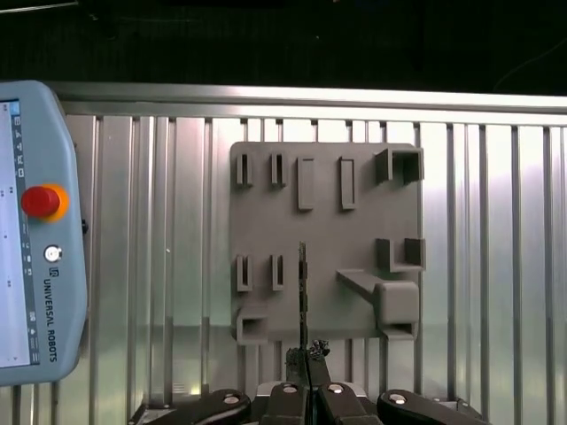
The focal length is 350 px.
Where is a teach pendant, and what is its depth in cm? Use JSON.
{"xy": [35, 229], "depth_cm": 33.3}
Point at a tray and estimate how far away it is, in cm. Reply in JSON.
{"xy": [354, 240], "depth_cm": 38.4}
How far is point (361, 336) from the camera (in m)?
0.385
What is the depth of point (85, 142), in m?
0.377
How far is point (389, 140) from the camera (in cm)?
39.7
